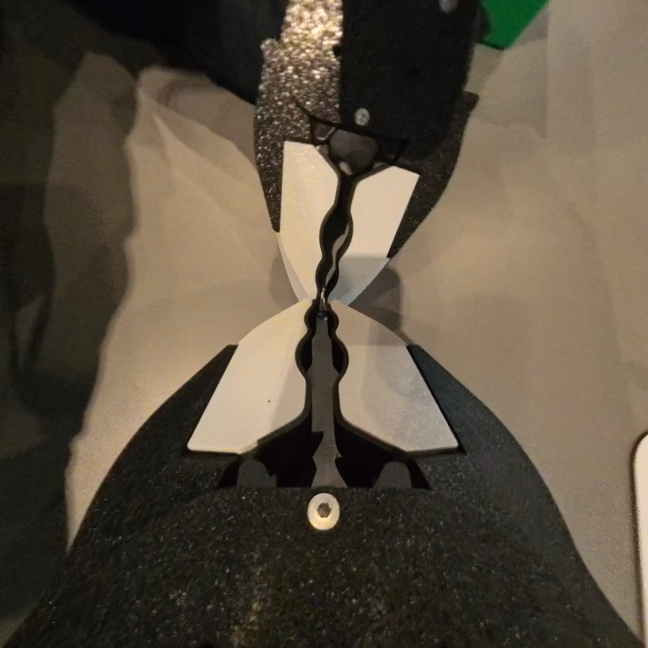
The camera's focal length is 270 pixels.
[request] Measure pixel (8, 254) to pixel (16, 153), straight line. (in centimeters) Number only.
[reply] 6.6
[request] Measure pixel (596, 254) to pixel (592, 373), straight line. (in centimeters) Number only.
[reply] 9.8
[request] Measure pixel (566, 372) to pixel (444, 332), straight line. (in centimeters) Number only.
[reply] 9.8
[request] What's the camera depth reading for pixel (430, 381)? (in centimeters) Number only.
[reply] 8.0
